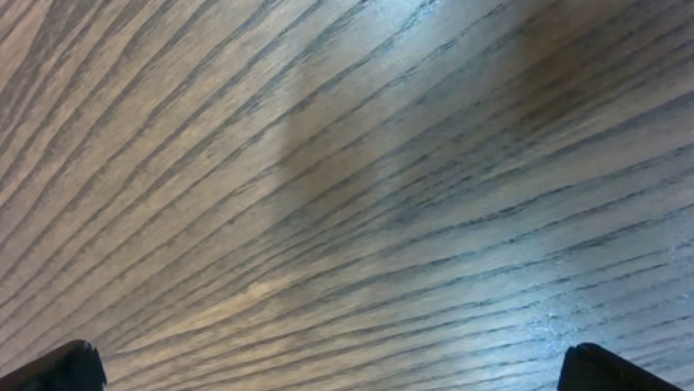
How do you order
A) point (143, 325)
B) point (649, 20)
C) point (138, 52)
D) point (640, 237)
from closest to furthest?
1. point (649, 20)
2. point (640, 237)
3. point (138, 52)
4. point (143, 325)

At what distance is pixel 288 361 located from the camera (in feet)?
0.627

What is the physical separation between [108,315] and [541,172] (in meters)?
0.184

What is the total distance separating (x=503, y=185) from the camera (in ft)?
0.463

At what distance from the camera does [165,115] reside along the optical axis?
16.3 centimetres

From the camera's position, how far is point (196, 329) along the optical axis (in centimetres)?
19.9

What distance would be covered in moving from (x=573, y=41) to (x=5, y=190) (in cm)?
21.6

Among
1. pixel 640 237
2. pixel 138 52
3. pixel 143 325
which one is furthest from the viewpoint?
pixel 143 325

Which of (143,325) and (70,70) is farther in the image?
(143,325)

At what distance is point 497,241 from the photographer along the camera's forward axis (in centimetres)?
14.8

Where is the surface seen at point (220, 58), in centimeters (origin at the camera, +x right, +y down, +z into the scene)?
(-3.9, -4.2, 14.9)

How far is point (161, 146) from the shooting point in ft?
0.552

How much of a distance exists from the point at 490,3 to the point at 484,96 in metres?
0.023

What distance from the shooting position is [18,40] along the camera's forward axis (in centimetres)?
16.7

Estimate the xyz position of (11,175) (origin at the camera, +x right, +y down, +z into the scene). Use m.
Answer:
(-0.137, -0.008, 0.194)

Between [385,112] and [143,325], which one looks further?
[143,325]

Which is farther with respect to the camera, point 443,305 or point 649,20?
point 443,305

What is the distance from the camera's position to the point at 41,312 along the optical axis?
0.224 metres

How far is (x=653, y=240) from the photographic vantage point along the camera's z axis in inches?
5.34

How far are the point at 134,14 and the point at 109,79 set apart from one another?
0.025 m

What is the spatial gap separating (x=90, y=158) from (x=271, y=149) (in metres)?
0.075

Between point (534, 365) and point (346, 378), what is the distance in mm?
67

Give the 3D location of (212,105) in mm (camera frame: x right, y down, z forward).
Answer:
(-43, -29, 156)
